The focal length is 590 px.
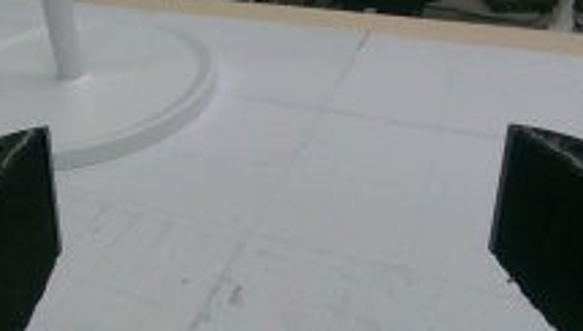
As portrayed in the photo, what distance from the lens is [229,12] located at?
0.531 metres

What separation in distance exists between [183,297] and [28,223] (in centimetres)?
18.0

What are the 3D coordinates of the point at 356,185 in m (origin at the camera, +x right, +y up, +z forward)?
(0.033, -0.010, 0.322)

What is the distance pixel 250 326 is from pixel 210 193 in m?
0.091

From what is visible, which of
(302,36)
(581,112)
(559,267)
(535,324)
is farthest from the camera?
(302,36)

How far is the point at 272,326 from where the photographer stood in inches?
9.66

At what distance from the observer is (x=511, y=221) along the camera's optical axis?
10.4 cm

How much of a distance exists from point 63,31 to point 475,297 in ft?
0.981

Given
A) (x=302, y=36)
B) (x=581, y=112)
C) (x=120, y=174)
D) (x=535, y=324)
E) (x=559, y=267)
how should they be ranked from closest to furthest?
(x=559, y=267) → (x=535, y=324) → (x=120, y=174) → (x=581, y=112) → (x=302, y=36)

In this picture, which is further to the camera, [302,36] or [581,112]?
[302,36]

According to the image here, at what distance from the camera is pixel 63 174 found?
0.327 m

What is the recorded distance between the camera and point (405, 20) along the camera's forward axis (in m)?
0.508

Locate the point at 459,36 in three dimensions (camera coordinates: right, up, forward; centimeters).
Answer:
(12.9, 10.1, 47.8)

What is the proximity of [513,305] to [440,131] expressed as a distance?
0.133 meters

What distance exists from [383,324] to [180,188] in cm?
13.1

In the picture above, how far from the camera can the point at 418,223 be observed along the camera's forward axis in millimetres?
299

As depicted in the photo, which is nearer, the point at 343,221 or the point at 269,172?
the point at 343,221

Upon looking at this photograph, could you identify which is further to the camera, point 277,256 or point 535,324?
point 277,256

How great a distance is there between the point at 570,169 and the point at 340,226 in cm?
21.0

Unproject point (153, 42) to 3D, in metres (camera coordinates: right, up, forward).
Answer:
(-0.110, 0.098, 0.454)

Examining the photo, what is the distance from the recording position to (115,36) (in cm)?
46.1

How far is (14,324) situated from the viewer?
0.258ft

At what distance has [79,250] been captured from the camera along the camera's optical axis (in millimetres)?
277
